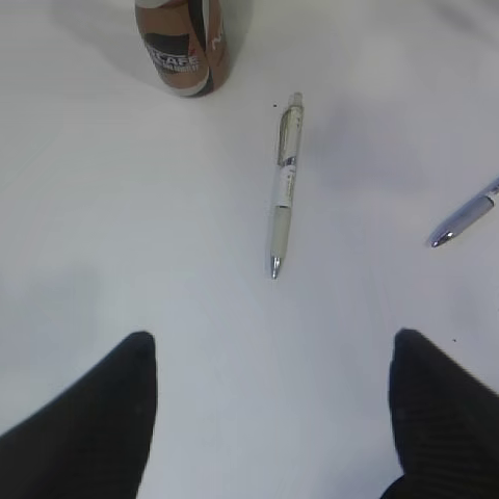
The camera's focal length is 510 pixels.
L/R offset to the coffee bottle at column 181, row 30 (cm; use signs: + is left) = 5.6
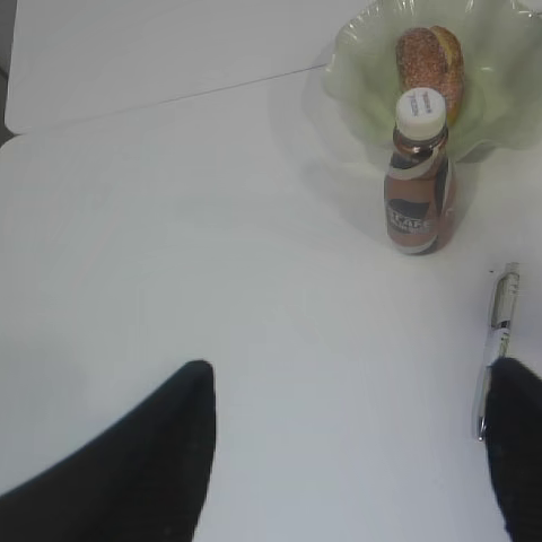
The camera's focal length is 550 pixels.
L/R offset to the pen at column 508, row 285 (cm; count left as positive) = -13.4
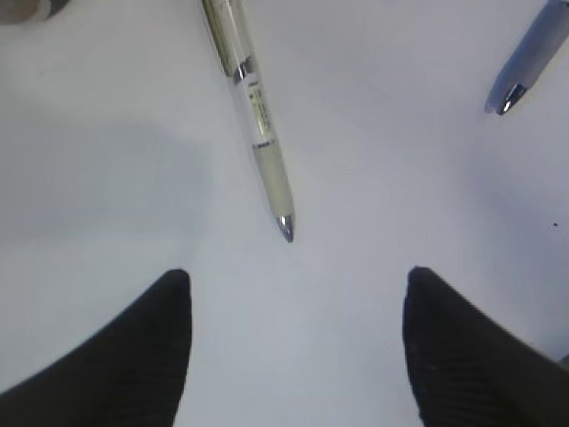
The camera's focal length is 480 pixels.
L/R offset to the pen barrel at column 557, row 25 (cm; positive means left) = -11.8
